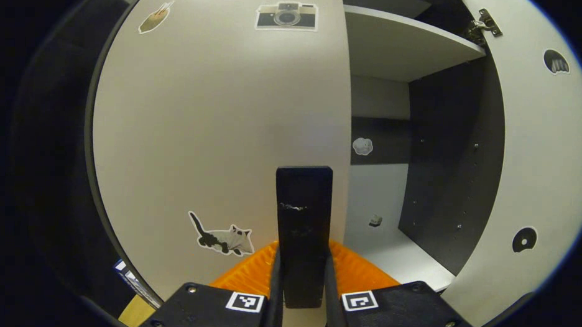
Pixel <175, 23> is how far from pixel <344, 139>? The 3D distance between pixel <344, 139> and pixel <175, 23> comes to 0.192 m.
Pixel <154, 71> is how far from pixel <329, 4>? The 3D distance between pixel <329, 4> and pixel <154, 71> comes to 0.161 m.
Pixel <185, 156> is how far from pixel <172, 123>? The 3D distance between pixel <172, 123> and pixel <185, 156> comes to 0.031 m.
Check: pixel <240, 204> nearer than 0.1 m to camera? no
camera to pixel <344, 139> distance pls The picture puts pixel <344, 139> at a depth of 0.132 m.
what is distance of pixel <172, 123> to the camera The picture puts pixel <172, 123> at a depth of 0.130 m.
